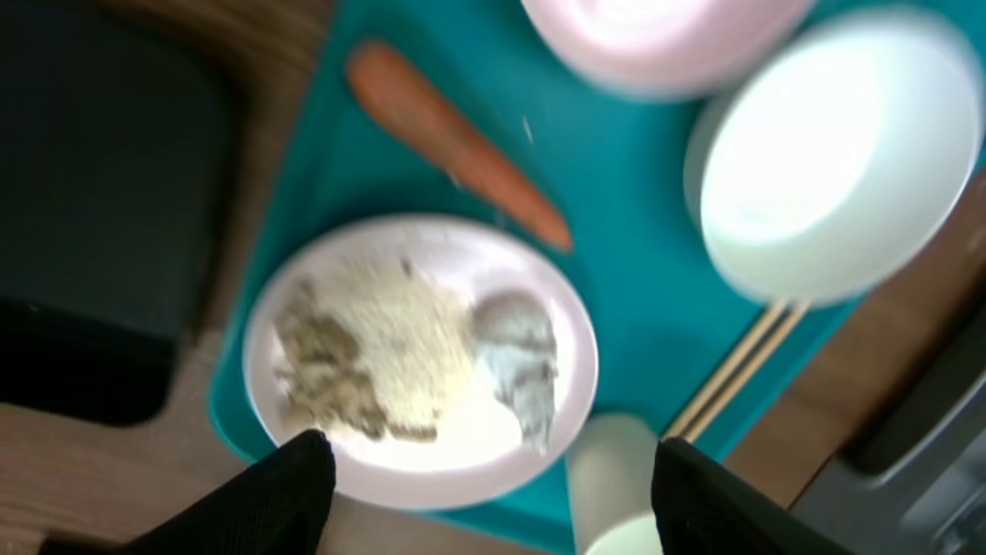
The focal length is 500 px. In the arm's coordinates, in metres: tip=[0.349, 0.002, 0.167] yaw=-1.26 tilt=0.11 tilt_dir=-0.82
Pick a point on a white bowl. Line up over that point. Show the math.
White bowl: pixel (834, 153)
Spot straight below the gripper: (461, 210)
Offset right in the image ≈ 0.186 m
Offset up in the image ≈ 0.029 m
Image right, in the arm's axes = (cos(yaw), sin(yaw)) = (cos(-1.26), sin(-1.26)) = (0.306, -0.952)
Image up, in the arm's axes = (-sin(yaw), cos(yaw)) = (0.952, 0.306)
Move = offset right * image right + offset up * image up = 0.186 * (0.306, -0.952) + 0.029 * (0.952, 0.306) = (0.085, -0.168) m
Target = tip + move = (0.349, 0.002) + (0.085, -0.168) = (0.434, -0.166) m
Length of the move = sqrt(0.085^2 + (-0.168)^2) = 0.188 m
Lined up before the move (within 0.02 m)? 0.188 >= 0.02, so no
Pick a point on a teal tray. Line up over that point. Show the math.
Teal tray: pixel (604, 153)
Spot straight below the gripper: (461, 210)
Offset right in the image ≈ 0.070 m
Offset up in the image ≈ 0.028 m
Image right, in the arm's axes = (cos(yaw), sin(yaw)) = (cos(-1.26), sin(-1.26)) = (0.306, -0.952)
Image up, in the arm's axes = (-sin(yaw), cos(yaw)) = (0.952, 0.306)
Move = offset right * image right + offset up * image up = 0.070 * (0.306, -0.952) + 0.028 * (0.952, 0.306) = (0.048, -0.058) m
Target = tip + move = (0.349, 0.002) + (0.048, -0.058) = (0.397, -0.056) m
Length of the move = sqrt(0.048^2 + (-0.058)^2) = 0.075 m
Lined up before the move (within 0.02 m)? 0.075 >= 0.02, so no
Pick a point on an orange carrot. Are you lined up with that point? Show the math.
Orange carrot: pixel (398, 97)
Spot straight below the gripper: (461, 210)
Offset right in the image ≈ -0.025 m
Offset up in the image ≈ 0.055 m
Image right, in the arm's axes = (cos(yaw), sin(yaw)) = (cos(-1.26), sin(-1.26)) = (0.306, -0.952)
Image up, in the arm's axes = (-sin(yaw), cos(yaw)) = (0.952, 0.306)
Move = offset right * image right + offset up * image up = -0.025 * (0.306, -0.952) + 0.055 * (0.952, 0.306) = (0.045, 0.041) m
Target = tip + move = (0.349, 0.002) + (0.045, 0.041) = (0.394, 0.043) m
Length of the move = sqrt(0.045^2 + 0.041^2) = 0.061 m
Lined up (within 0.02 m)? 0.061 >= 0.02, so no
